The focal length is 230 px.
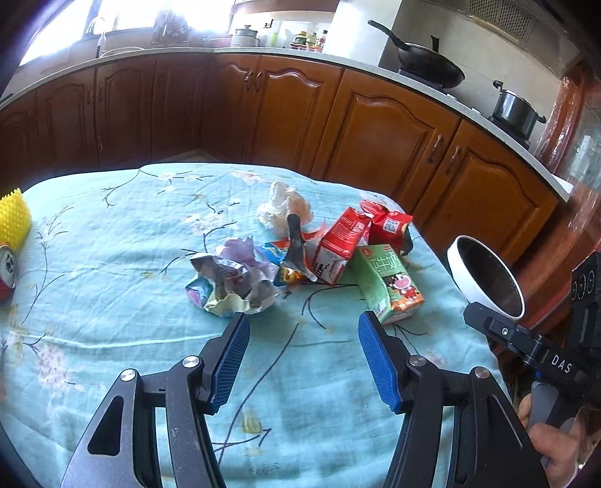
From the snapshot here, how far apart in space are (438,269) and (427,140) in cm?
55.7

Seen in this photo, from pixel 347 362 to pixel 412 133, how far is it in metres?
0.764

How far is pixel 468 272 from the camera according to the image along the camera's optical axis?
0.946 feet

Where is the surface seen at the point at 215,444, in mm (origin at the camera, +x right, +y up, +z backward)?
(-61, -131, -114)

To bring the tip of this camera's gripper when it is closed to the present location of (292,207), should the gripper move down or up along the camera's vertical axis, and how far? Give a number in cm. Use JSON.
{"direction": "up", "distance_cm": 8.9}

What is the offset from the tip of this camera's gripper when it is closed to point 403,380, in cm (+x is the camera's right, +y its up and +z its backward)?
(3.6, -0.9, 6.2)

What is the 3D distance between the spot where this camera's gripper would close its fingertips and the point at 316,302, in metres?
0.095

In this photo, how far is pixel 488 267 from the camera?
1.279 ft

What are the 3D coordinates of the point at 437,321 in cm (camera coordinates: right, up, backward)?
(16.1, -7.8, -23.8)

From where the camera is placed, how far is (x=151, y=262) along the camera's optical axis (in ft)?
0.667

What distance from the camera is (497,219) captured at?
0.586m

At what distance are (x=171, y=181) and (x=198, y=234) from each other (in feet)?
0.448

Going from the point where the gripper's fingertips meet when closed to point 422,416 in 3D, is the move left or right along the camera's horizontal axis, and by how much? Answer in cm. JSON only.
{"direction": "right", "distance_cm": 3.5}

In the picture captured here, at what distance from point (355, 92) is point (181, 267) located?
0.832 metres

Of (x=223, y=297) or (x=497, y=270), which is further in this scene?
(x=497, y=270)

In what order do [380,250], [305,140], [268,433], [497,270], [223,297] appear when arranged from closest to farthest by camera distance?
1. [268,433]
2. [223,297]
3. [380,250]
4. [497,270]
5. [305,140]

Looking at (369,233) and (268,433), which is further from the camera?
(369,233)

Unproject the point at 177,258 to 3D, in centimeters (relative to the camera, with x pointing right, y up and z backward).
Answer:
(-13.1, -0.2, -21.7)

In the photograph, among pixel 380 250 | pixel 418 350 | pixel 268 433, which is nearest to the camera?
pixel 268 433

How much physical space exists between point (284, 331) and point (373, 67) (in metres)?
0.864

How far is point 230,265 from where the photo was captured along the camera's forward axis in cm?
16.7

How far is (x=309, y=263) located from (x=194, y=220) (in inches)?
5.98

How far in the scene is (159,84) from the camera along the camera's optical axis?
831mm

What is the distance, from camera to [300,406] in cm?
15.1

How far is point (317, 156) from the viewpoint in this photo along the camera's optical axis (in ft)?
3.006

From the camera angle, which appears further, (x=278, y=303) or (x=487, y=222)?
(x=487, y=222)

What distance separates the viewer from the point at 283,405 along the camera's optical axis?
0.486 feet
